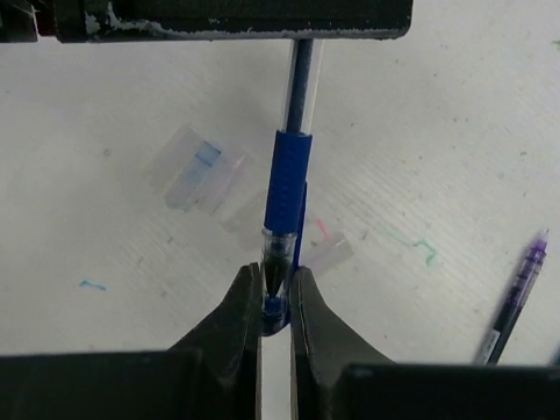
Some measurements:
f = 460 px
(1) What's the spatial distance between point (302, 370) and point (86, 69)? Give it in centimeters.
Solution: About 26.3 centimeters
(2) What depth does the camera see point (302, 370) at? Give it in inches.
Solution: About 2.9 inches
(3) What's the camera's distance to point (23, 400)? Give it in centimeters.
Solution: About 3.2 centimeters
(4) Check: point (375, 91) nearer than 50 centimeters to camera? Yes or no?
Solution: Yes
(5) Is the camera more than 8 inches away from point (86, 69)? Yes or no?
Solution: Yes
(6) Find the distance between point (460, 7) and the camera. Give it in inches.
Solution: About 10.7 inches
